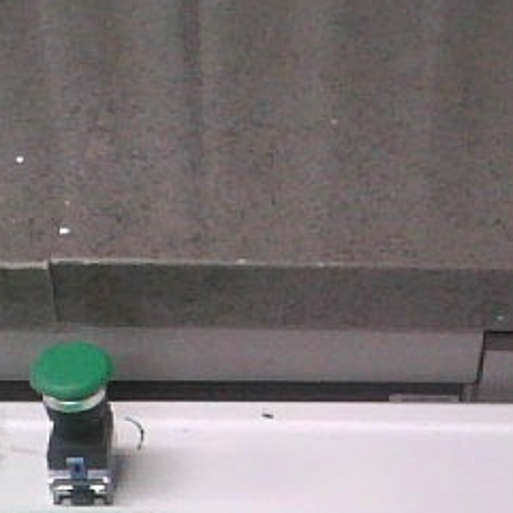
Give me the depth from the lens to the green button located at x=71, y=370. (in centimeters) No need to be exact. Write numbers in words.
Forty-nine centimetres
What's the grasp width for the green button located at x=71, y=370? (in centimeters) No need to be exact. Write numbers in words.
Four centimetres
